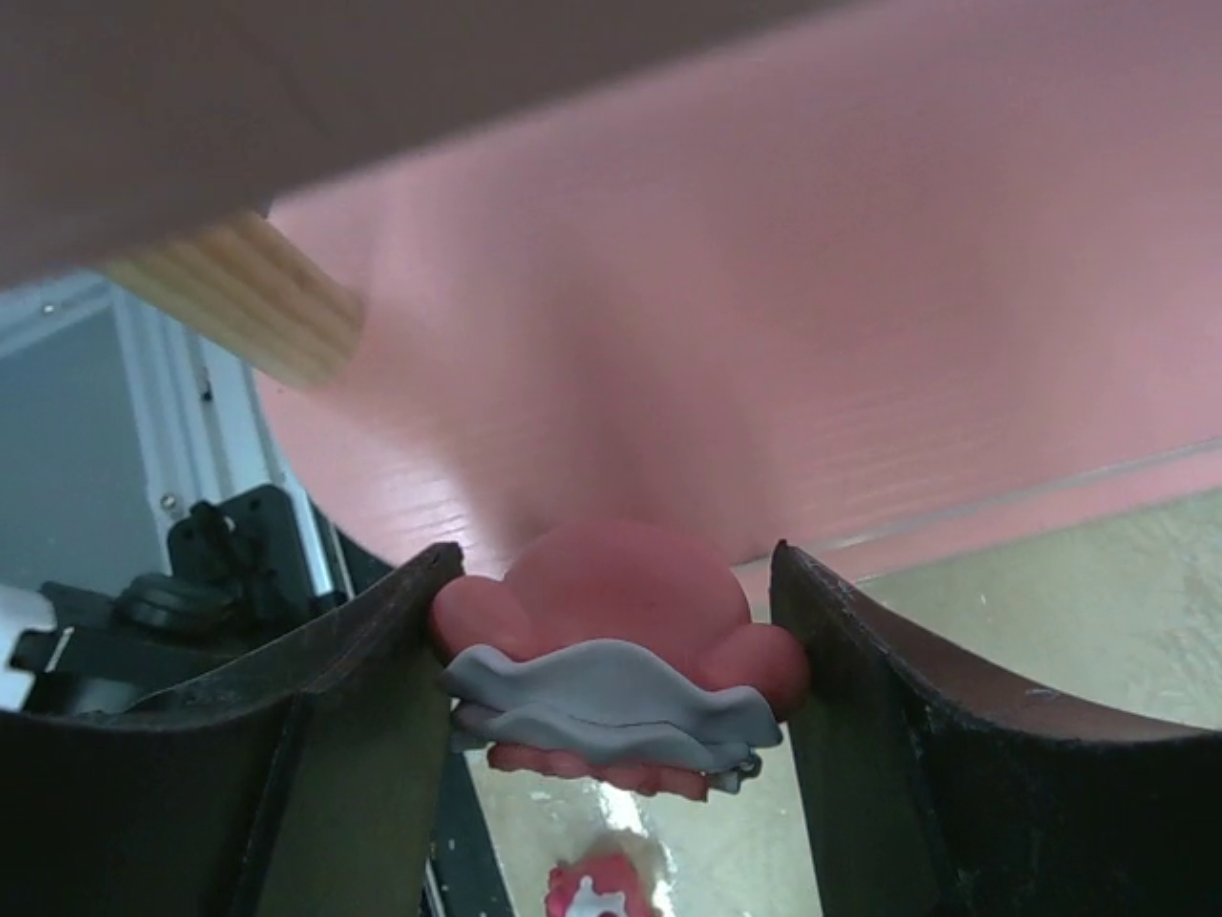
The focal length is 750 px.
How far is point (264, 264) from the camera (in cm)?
16.1
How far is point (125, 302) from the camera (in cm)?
45.6
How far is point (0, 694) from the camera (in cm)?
22.5
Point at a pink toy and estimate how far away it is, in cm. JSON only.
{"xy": [600, 887], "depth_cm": 33.0}
